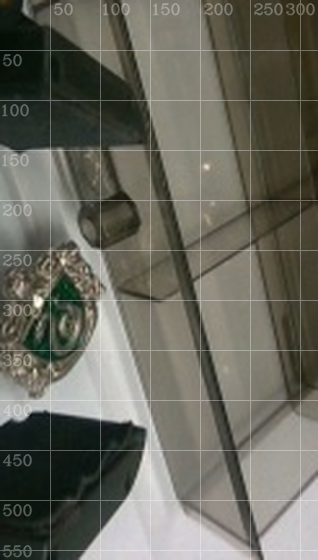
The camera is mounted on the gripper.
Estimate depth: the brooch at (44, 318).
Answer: 5.1 inches
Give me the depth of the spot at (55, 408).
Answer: 5.8 inches
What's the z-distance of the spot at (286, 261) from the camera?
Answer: 7.6 inches
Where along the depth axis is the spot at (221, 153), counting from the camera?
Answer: 6.8 inches
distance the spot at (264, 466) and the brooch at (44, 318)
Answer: 3.8 inches
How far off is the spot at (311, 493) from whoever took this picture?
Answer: 9.3 inches
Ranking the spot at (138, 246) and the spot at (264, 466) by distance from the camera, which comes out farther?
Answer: the spot at (264, 466)
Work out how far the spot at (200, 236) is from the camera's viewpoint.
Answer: 6.8 inches
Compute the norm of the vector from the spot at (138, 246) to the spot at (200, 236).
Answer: 1.7 inches
